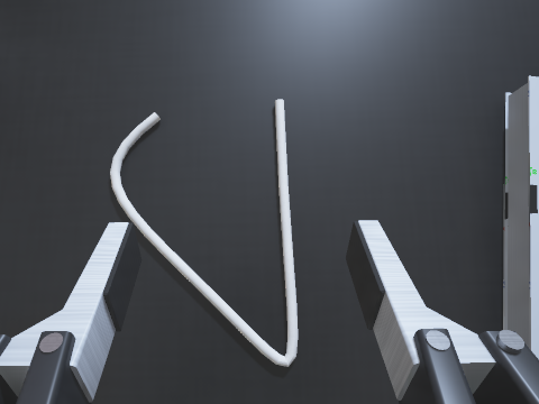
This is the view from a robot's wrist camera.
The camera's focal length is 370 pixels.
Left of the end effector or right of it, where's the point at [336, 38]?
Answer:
Going by the photo, right.
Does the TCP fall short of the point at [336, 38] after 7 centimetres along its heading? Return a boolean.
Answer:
true
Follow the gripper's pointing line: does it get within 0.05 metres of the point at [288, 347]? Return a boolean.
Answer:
false
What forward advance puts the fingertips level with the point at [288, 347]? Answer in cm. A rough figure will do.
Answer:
2 centimetres along the approach axis.
